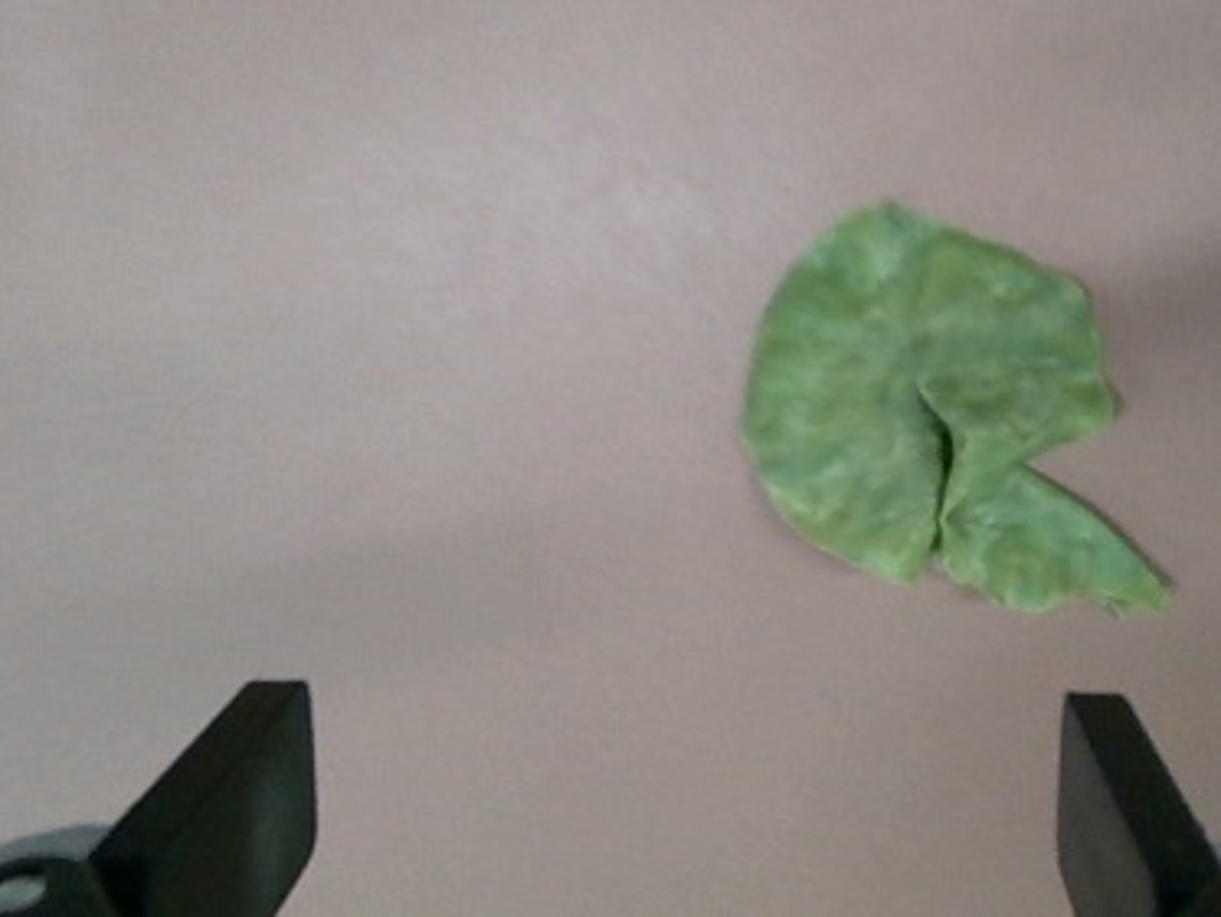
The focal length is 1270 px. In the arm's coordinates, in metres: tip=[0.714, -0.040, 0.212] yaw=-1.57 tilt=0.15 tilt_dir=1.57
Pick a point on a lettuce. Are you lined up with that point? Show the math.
Lettuce: pixel (928, 414)
Spot straight below the gripper: (843, 424)
Error right in the image ≈ 0.025 m
Error up in the image ≈ 0.004 m
Image right, in the arm's axes = (cos(yaw), sin(yaw)) = (cos(-1.57), sin(-1.57)) = (0.001, -1.000)
Image up, in the arm's axes = (-sin(yaw), cos(yaw)) = (1.000, 0.001)
Move = error right · image right + error up · image up = 0.025 · (0.001, -1.000) + 0.004 · (1.000, 0.001) = (0.004, -0.025) m
Goal = tip + move = (0.714, -0.040) + (0.004, -0.025) = (0.718, -0.065) m
Distance to move = √(0.004² + (-0.025)²) = 0.025 m
Lined up (within 0.02 m)? 0.025 ≥ 0.02, so no
